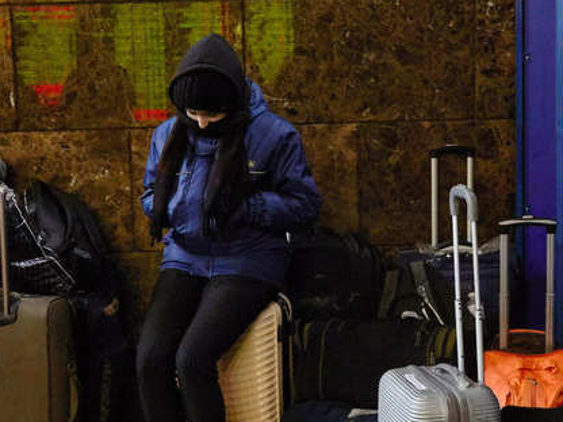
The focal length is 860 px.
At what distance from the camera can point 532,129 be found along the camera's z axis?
3633 millimetres

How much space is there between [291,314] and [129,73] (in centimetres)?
132

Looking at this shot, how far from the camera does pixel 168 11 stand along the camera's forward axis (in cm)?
374

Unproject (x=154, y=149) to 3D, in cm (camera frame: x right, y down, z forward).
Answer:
(-45, -22, 307)

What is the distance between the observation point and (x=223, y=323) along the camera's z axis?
2.73 metres

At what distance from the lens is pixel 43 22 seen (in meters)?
3.72

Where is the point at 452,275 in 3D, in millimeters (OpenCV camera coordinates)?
(638, 241, 3245)

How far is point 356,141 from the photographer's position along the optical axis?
380cm

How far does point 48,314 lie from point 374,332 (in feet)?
3.77

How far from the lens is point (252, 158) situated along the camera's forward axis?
2926mm

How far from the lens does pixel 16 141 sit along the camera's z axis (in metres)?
3.76

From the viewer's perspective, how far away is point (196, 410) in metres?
2.67

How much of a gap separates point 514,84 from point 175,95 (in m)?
1.64

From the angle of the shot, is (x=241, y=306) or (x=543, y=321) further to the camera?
(x=543, y=321)

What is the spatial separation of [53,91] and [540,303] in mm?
2227

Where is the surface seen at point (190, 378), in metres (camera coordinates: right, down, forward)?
(-0.28, 0.52, 2.65)

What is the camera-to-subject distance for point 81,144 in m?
3.78

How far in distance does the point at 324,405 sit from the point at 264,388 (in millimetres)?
253

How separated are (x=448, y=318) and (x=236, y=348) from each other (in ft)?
2.70

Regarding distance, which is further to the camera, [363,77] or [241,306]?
[363,77]
